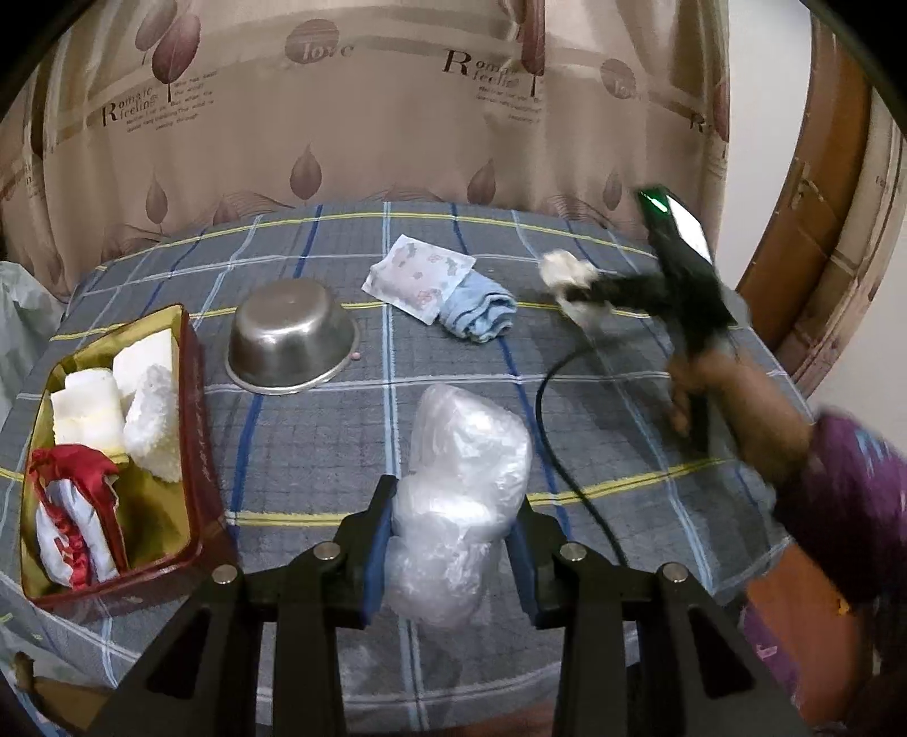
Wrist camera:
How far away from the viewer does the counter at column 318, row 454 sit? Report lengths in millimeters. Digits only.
217
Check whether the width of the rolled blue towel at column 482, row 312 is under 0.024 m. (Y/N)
N.
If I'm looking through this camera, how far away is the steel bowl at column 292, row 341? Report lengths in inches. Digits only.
10
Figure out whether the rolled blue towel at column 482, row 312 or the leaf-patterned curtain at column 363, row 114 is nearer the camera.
rolled blue towel
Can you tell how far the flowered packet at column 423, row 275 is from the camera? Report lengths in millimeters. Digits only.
322
